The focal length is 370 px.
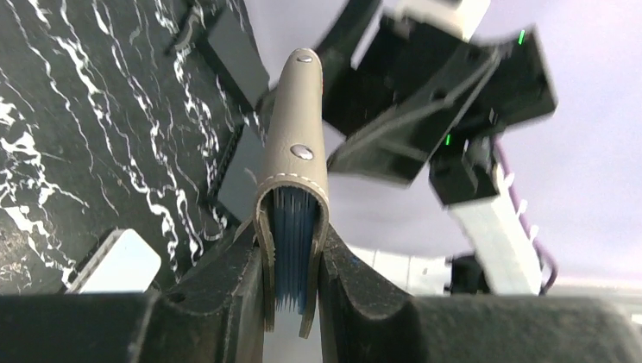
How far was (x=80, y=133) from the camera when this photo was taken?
387 mm

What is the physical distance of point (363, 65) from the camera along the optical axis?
286 millimetres

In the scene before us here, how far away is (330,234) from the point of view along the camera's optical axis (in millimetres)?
124

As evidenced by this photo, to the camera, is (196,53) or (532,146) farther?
(532,146)

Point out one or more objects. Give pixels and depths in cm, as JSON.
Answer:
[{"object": "cards", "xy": [288, 244], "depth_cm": 11.2}, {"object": "card holder", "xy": [288, 179], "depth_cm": 9.7}]

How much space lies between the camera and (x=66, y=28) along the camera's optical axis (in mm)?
380

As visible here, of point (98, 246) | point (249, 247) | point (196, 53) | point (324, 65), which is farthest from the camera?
point (196, 53)

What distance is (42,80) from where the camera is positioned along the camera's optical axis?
354mm

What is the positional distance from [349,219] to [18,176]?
26.95 inches

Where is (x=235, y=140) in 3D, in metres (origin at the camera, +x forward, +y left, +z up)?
(0.633, 0.148, 0.071)

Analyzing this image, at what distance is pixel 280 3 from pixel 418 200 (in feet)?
1.623

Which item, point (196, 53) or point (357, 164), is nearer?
point (357, 164)

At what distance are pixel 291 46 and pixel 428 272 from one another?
0.498m

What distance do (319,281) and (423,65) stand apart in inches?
7.60

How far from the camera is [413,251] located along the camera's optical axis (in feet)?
2.927

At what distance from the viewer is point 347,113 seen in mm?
291

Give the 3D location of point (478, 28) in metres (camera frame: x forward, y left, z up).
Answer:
(0.627, -0.258, 0.251)

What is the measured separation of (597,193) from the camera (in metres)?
0.676
